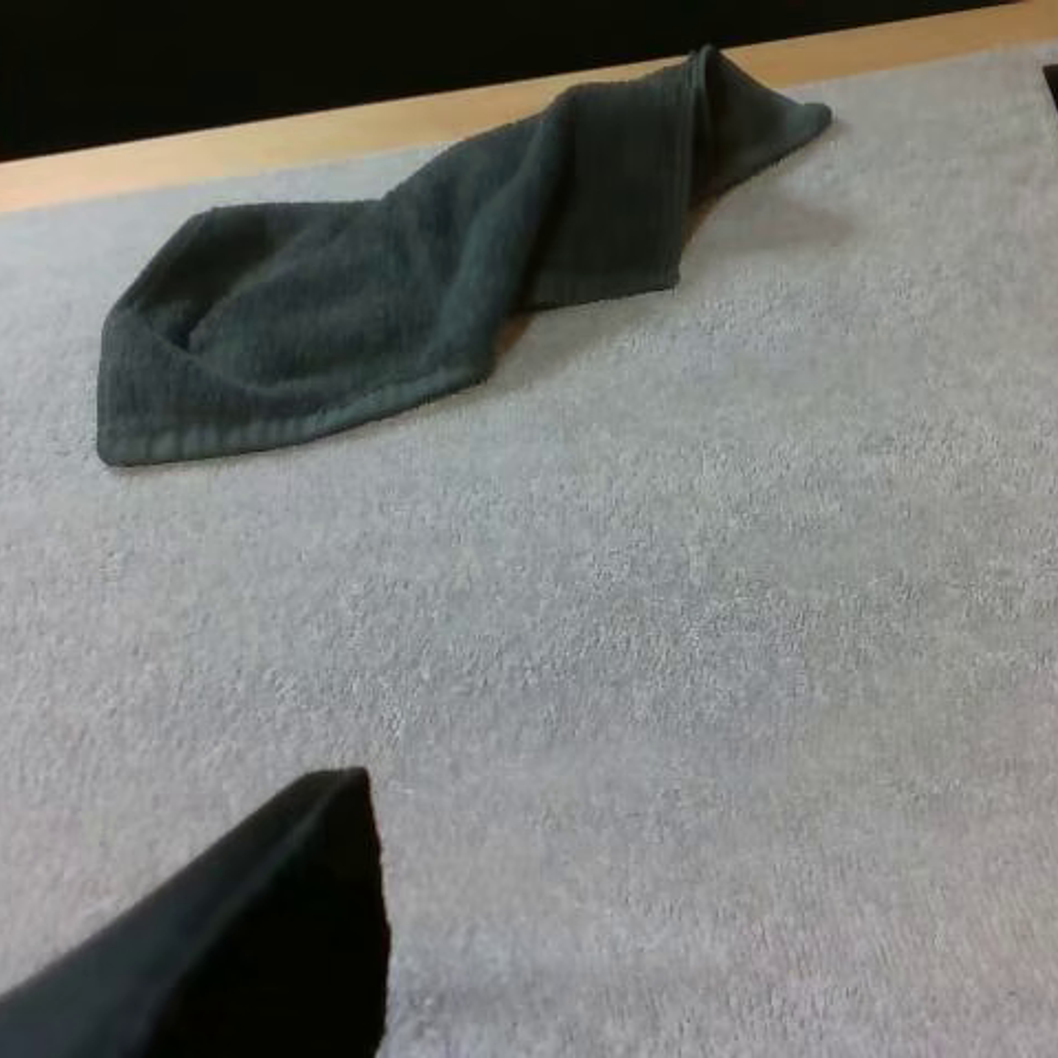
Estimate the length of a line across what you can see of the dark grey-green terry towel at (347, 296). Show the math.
Physical size ≈ 32.0 cm
Opposite edges: (100, 379), (796, 146)
Size in pixels = √((796 − 100)² + (379 − 146)²) = 734 px
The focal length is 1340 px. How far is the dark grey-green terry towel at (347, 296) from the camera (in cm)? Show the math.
Distance from the camera = focal length × physical size ÷ size in pixels = 1340 × 32.0 ÷ 734 = 58.4 cm
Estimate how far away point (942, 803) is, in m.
0.366
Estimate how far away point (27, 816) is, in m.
0.435
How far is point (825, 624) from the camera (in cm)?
41.9
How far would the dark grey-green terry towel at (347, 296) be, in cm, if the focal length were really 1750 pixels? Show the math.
Distance from the camera = focal length × physical size ÷ size in pixels = 1750 × 32.0 ÷ 734 = 76.3 cm
